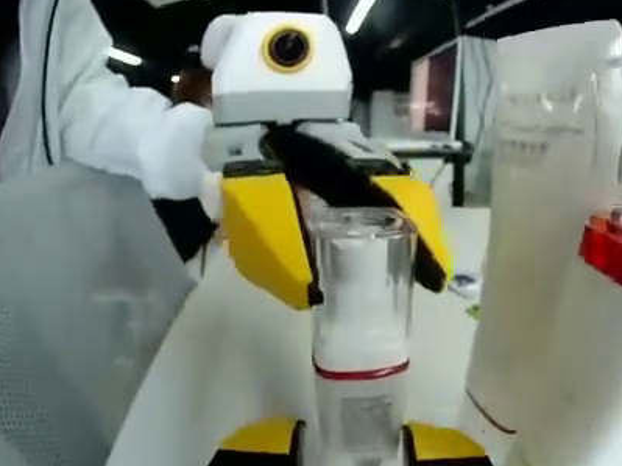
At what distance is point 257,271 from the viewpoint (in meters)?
0.089

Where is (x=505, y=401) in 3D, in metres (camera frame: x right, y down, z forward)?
(0.076, 0.066, 0.101)

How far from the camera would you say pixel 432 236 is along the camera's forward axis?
0.091 meters

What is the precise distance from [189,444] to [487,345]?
16.2 cm

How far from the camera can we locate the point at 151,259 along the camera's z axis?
0.322 m

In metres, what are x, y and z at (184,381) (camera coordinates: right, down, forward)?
(-0.091, 0.099, 0.201)

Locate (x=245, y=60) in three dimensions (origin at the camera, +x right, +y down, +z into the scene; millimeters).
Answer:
(-36, -89, 152)

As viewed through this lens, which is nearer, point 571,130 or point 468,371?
point 571,130

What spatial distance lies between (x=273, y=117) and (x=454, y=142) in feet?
1.969

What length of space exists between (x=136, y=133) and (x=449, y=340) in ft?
1.040

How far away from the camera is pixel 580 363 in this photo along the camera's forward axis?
5.4cm

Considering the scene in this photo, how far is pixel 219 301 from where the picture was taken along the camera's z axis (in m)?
0.314

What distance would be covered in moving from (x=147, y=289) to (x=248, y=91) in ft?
0.748

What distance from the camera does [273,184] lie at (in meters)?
0.099

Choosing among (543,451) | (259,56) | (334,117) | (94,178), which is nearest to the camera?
(543,451)

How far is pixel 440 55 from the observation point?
689 millimetres

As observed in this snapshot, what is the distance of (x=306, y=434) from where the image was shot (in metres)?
0.153

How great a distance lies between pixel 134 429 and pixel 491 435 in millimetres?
198

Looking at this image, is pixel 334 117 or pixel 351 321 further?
pixel 334 117

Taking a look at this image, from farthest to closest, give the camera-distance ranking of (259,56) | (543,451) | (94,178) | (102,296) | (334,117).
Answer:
1. (94,178)
2. (102,296)
3. (334,117)
4. (259,56)
5. (543,451)

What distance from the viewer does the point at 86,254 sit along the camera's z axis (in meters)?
0.245

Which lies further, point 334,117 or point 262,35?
point 334,117

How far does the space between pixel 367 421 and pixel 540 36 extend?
0.139m
